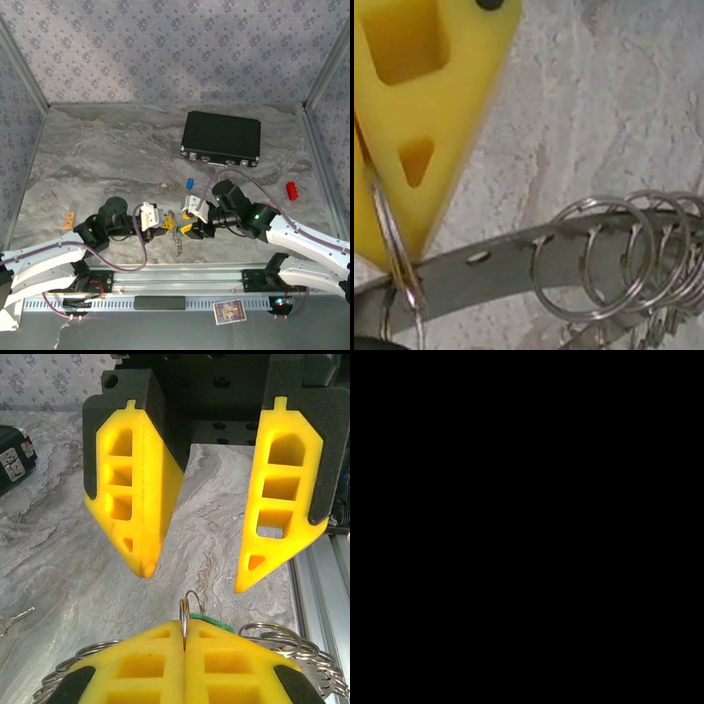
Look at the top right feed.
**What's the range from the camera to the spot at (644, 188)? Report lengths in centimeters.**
27.0 centimeters

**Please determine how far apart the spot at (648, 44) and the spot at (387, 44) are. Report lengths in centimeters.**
21.7 centimeters

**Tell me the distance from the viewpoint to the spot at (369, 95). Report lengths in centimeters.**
9.1 centimeters

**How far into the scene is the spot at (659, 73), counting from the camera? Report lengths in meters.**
0.294 meters

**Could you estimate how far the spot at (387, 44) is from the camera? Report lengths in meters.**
0.098 meters

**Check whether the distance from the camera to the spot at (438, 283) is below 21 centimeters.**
yes

